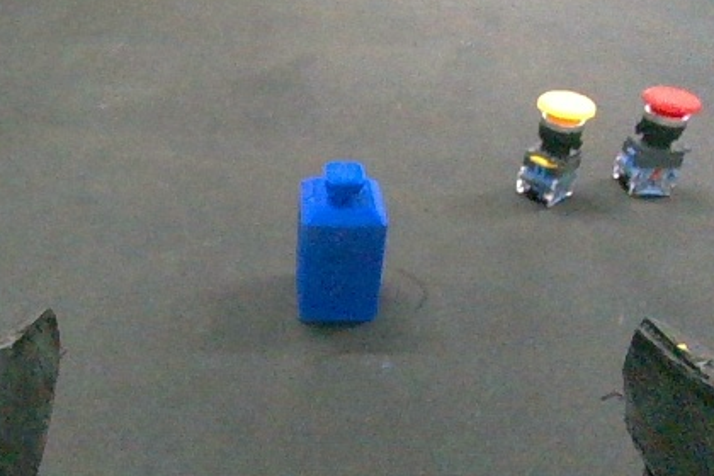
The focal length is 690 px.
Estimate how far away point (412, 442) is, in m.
0.336
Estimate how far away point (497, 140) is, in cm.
61.4
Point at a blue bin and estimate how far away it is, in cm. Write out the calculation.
Location: (344, 213)
Edge pixels: (338, 322), (346, 162)
Size in the image = √((346 - 338)² + (322 - 162)²) = 160 px
True size ≈ 9.5 cm
Distance from the camera = focal length × true size / size in the image = 690 × 9.5 / 160 = 41.0 cm
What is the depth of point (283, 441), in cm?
33.5
